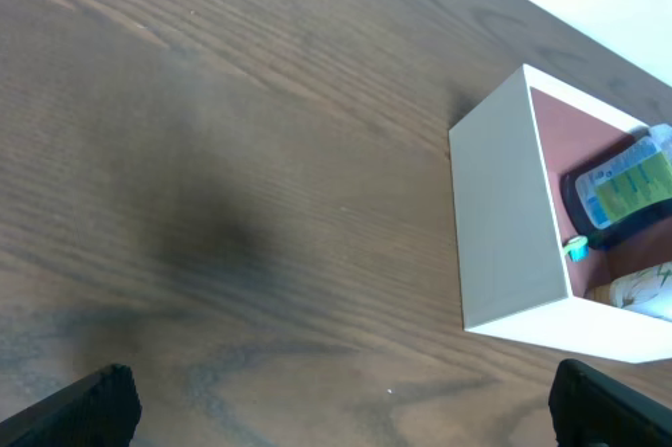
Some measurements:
[request] Sideways adjustment for the bottle located at (648,184)?
[A] left by 26.1 cm [B] right by 26.1 cm
[reply] B
[request] remaining end effector advance to the bottle located at (648,184)?
[A] 54.7 cm [B] 26.9 cm
[reply] B
